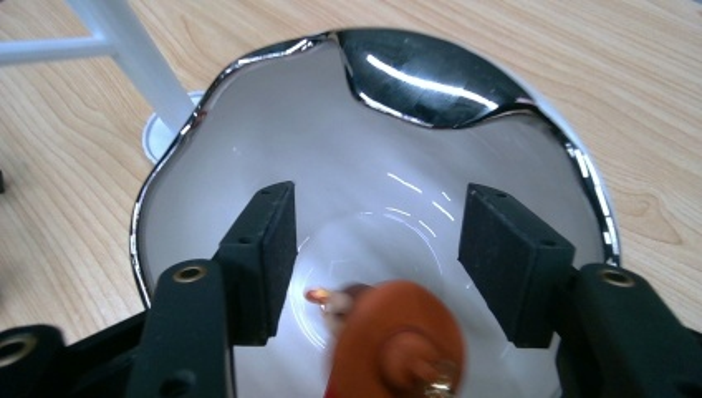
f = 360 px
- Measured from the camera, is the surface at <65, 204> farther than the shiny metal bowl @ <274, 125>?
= yes
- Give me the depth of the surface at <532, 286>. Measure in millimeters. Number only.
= 72
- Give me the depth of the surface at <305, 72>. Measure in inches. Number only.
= 4.4
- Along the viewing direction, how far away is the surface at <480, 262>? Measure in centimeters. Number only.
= 9.0
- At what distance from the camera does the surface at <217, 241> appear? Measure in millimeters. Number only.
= 117
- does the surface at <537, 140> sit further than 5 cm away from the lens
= yes
